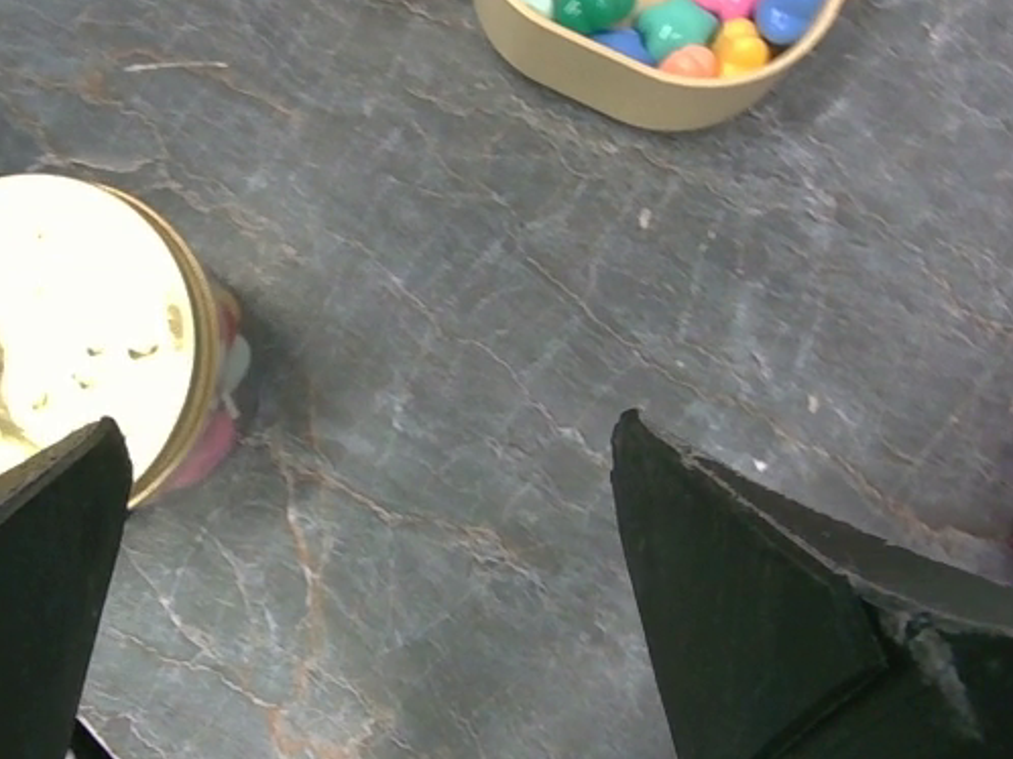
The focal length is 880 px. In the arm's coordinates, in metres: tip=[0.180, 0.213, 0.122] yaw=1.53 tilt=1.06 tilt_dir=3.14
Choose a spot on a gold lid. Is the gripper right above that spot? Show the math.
Gold lid: pixel (37, 326)
Going straight down, the gripper lands at: (399, 461)
Error right in the picture ~ -0.078 m
Error up in the picture ~ 0.028 m
Picture right, in the arm's axes = (cos(yaw), sin(yaw)) = (cos(1.53), sin(1.53)) = (0.041, 0.999)
Picture up, in the arm's axes = (-sin(yaw), cos(yaw)) = (-0.999, 0.041)
Move = error right * picture right + error up * picture up = -0.078 * (0.041, 0.999) + 0.028 * (-0.999, 0.041) = (-0.031, -0.077) m
Target = tip + move = (0.180, 0.213) + (-0.031, -0.077) = (0.149, 0.136) m
Distance to move = sqrt((-0.031)**2 + (-0.077)**2) = 0.083 m
Lined up (within 0.02 m)? 0.083 >= 0.02, so no
